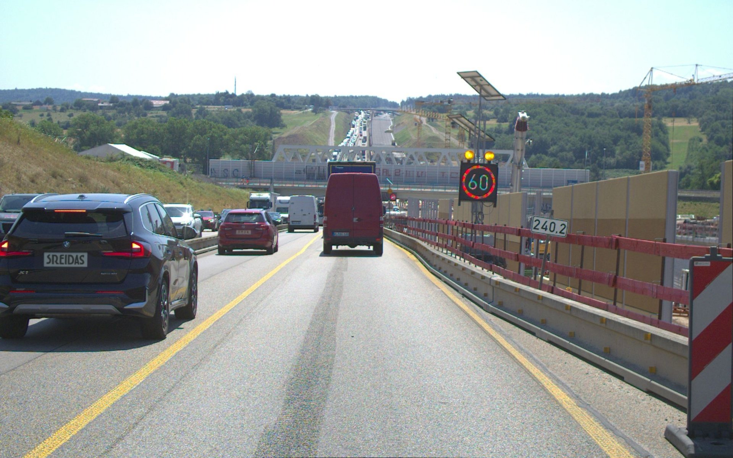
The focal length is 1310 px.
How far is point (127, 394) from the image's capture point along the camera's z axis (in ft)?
34.2

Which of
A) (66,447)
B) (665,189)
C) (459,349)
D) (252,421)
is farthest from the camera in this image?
(665,189)

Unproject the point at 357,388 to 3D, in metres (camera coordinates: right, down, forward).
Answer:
(-0.05, 1.37, 10.94)

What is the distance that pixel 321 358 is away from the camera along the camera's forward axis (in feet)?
42.8

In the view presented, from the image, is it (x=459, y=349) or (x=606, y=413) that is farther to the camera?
(x=459, y=349)

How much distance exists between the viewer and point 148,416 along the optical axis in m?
9.31

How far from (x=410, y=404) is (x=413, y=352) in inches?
139

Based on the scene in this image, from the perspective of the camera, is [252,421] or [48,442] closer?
[48,442]

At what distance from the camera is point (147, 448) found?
819cm

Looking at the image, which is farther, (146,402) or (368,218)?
(368,218)

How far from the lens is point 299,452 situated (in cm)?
807

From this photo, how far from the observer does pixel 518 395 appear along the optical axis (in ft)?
35.1

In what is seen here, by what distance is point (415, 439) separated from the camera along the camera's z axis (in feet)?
28.3

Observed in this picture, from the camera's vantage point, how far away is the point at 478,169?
1842 inches

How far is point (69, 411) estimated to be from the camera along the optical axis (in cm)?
953

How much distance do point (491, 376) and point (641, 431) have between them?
2.98 meters

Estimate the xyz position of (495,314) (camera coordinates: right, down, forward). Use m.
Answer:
(1.89, 1.29, 18.81)

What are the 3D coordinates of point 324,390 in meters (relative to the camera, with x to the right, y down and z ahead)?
(-0.33, 1.36, 10.78)

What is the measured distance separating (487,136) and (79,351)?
34.6 m

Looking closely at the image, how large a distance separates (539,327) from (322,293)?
7441 millimetres

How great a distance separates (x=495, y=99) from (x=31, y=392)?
3860cm

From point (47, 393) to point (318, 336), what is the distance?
5183 millimetres

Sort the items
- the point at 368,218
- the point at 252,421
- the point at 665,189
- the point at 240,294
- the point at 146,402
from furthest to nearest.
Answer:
the point at 368,218 > the point at 665,189 > the point at 240,294 > the point at 146,402 > the point at 252,421
